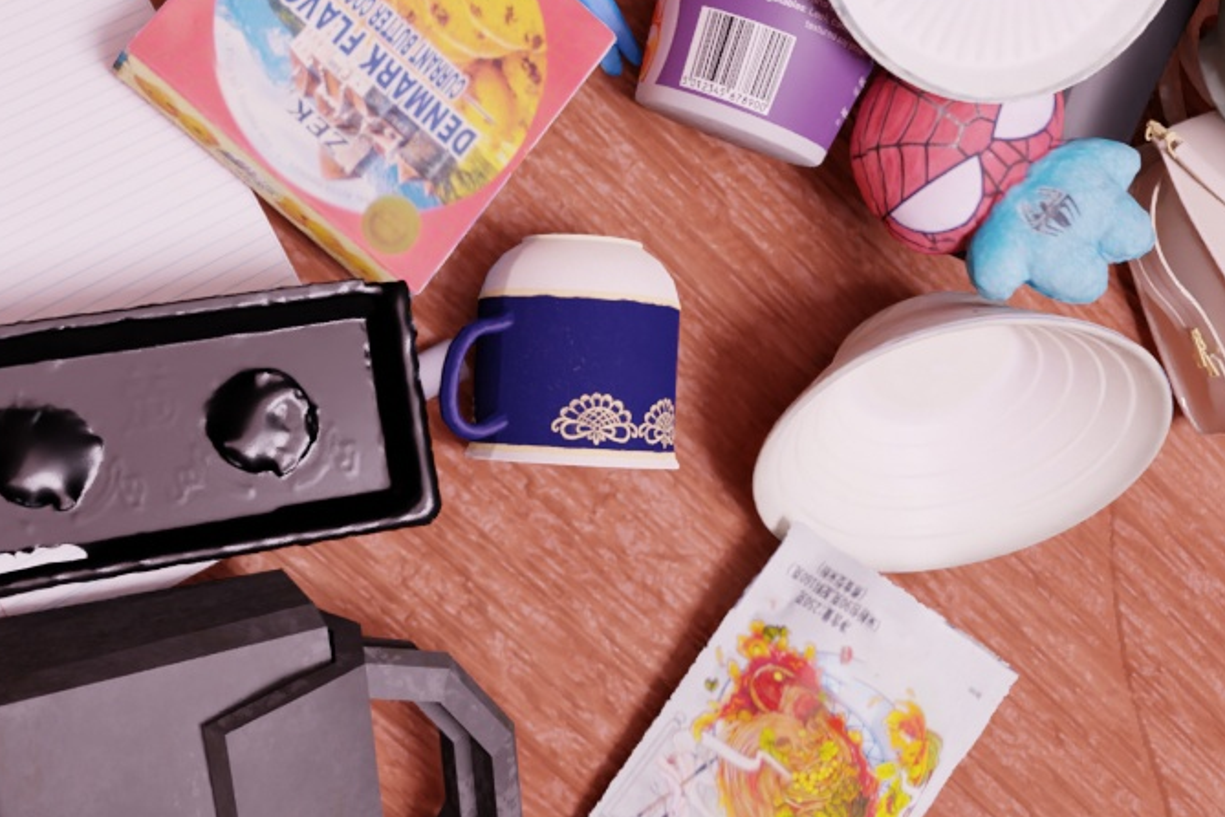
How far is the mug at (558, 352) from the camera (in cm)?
66.9
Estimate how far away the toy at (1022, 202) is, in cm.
67.6
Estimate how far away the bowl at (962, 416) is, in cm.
72.0
